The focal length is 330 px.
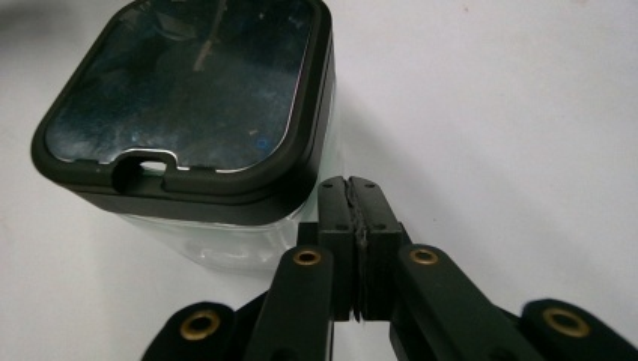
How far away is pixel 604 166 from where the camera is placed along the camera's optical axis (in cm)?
15.4

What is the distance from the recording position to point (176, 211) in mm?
86

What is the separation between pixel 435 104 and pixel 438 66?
30 mm

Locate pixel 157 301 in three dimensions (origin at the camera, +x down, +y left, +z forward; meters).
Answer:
(0.054, 0.072, 0.145)

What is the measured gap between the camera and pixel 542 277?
0.133m

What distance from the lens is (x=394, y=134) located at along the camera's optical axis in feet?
0.574

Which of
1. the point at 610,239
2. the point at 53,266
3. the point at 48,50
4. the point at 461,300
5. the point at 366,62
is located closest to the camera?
the point at 461,300

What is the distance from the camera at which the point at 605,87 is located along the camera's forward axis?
175 mm

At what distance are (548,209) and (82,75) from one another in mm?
187

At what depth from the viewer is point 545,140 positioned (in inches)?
6.44

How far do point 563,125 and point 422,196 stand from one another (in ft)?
0.279

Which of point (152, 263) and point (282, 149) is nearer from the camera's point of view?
point (282, 149)

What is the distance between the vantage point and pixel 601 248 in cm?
13.6

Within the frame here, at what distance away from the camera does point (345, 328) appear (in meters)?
0.132

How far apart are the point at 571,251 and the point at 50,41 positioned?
35.7cm

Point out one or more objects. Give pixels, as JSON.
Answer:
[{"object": "dark lid", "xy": [187, 83]}]

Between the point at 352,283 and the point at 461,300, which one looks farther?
the point at 352,283

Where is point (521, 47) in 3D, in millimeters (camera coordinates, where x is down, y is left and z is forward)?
(-80, -123, 196)
